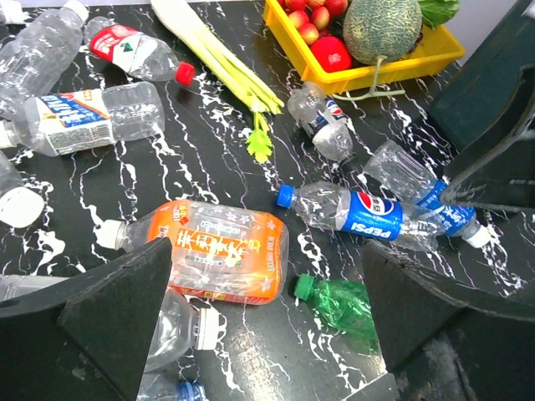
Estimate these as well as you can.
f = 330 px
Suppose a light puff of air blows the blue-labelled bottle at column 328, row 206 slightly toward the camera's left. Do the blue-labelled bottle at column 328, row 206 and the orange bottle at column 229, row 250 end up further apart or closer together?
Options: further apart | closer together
closer together
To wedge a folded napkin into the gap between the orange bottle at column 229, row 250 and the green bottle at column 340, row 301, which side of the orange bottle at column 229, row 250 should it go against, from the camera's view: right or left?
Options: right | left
right
